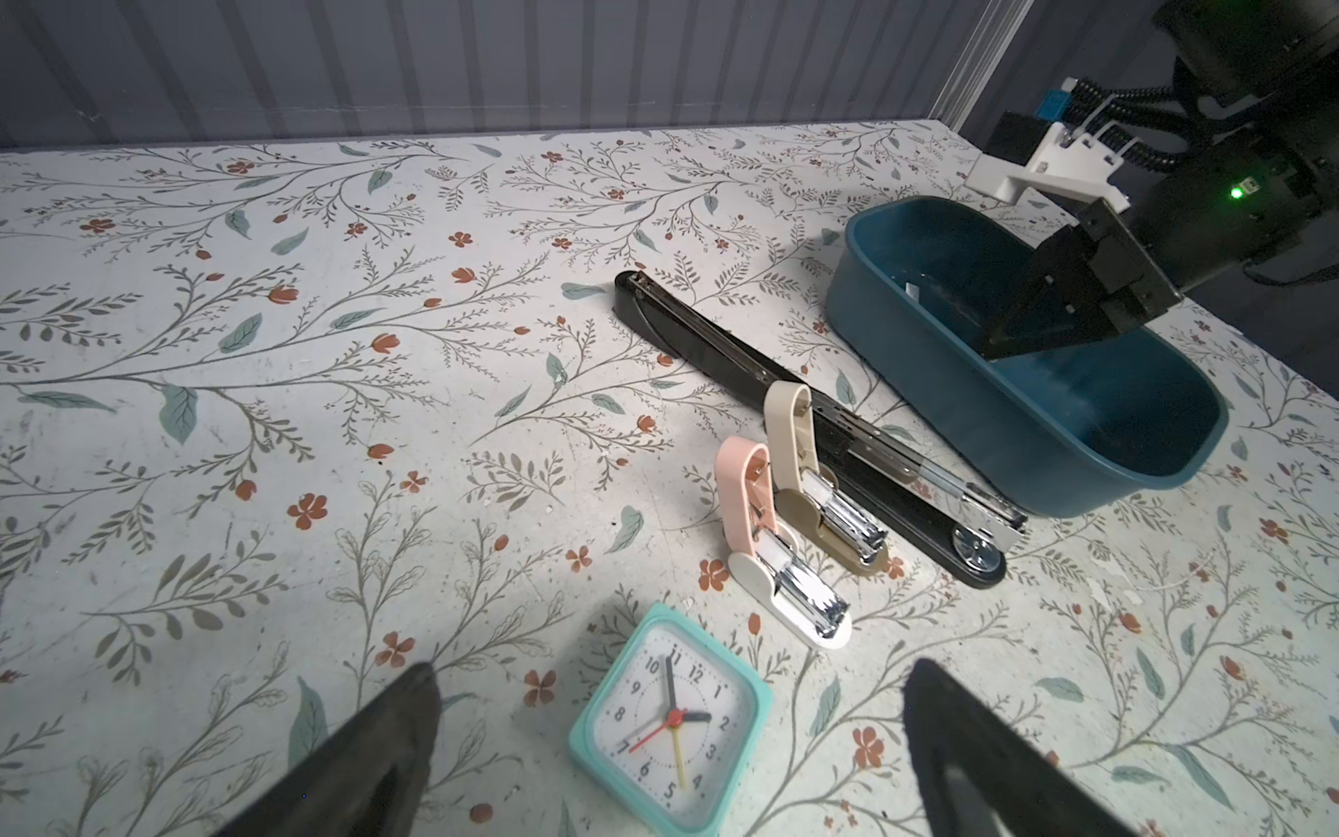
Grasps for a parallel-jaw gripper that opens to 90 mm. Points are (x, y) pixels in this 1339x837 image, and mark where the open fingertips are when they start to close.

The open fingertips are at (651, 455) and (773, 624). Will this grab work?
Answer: No

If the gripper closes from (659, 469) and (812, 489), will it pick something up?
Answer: Yes

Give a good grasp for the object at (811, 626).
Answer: [[709, 548], [781, 467]]

